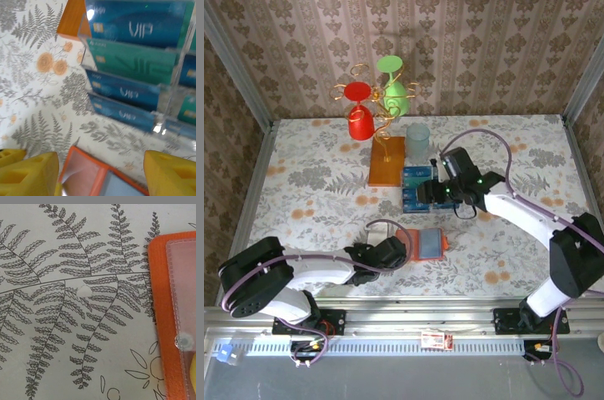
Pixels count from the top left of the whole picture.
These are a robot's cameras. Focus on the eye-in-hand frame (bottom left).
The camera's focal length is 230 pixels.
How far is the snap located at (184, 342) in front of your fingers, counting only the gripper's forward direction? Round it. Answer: 0.01 metres
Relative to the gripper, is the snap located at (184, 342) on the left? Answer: No
